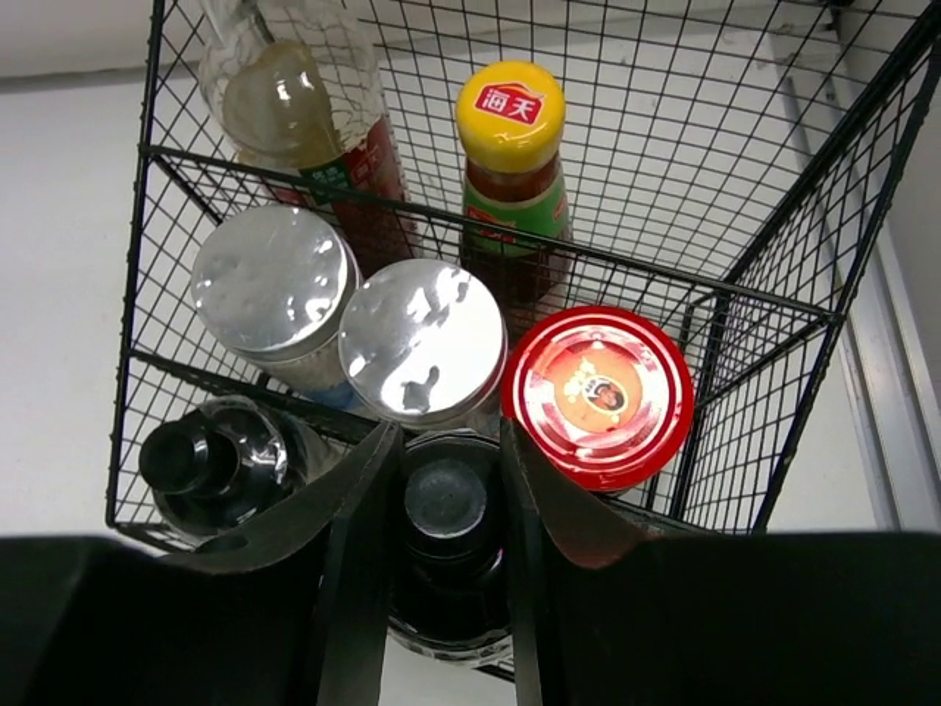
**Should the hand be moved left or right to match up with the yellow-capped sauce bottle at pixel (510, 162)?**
right

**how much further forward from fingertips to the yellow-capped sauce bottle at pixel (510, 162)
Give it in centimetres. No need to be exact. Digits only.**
7

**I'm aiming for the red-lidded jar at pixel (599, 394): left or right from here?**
right

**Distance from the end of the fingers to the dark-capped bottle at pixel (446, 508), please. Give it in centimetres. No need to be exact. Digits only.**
4

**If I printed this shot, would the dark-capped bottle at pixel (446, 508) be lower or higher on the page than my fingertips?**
lower

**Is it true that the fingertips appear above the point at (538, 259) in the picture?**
no

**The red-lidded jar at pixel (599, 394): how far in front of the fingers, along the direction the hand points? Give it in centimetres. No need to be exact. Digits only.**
3

